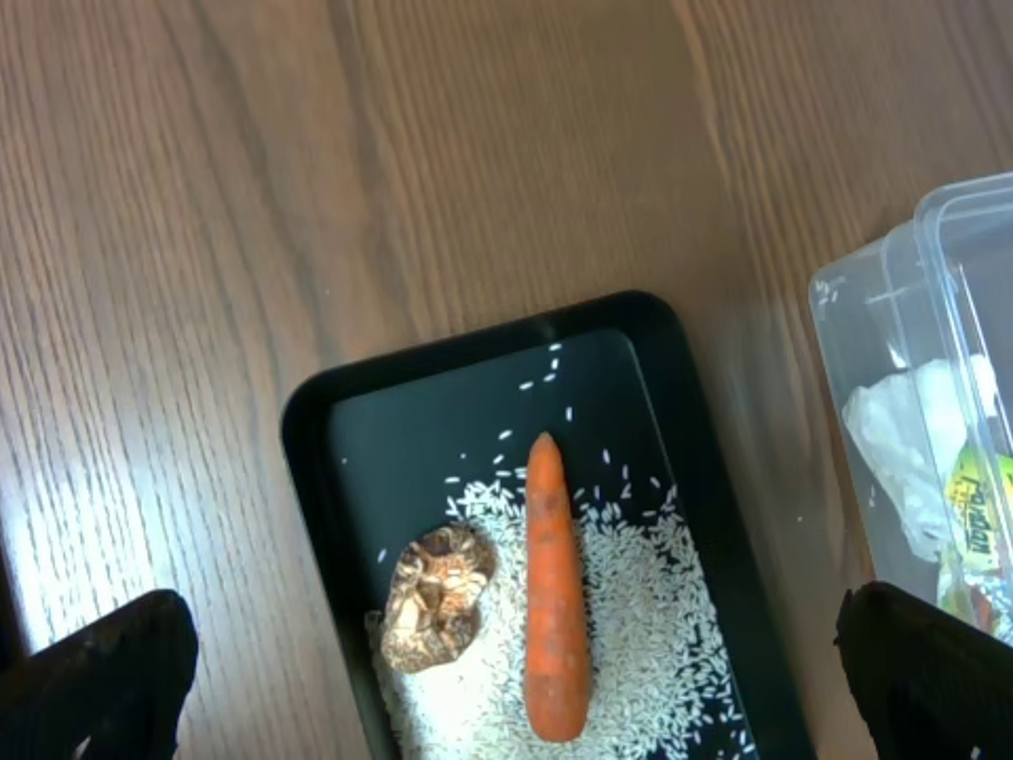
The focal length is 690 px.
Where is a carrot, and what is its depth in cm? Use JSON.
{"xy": [553, 632], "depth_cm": 30.6}
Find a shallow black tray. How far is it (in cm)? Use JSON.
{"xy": [395, 421], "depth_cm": 32.4}
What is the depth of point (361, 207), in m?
0.334
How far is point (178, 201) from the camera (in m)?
0.315
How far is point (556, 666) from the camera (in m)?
0.301
